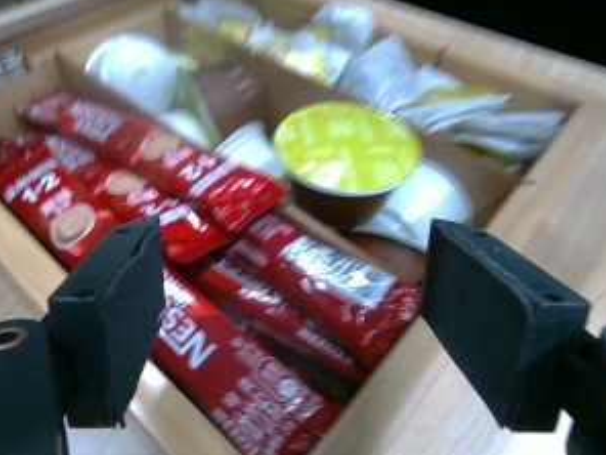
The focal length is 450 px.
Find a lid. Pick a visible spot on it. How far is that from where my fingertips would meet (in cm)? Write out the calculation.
Where the fingertips would meet: at (287, 253), depth ≈ 11.4 cm
Lid: at (347, 146), depth ≈ 16.0 cm
Ahead = object depth - fingertip depth = 16.0 - 11.4 = 4.6 cm
Right of the fingertips ≈ 2.5 cm
Down from the fingertips ≈ -3.5 cm
Total distance = √(ahead² + right² + down²) = √(4.6² + 2.5² + (-3.5)²) = 6.3 cm
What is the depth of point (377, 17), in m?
0.249
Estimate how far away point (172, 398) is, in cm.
11.1
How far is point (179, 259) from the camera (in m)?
0.135
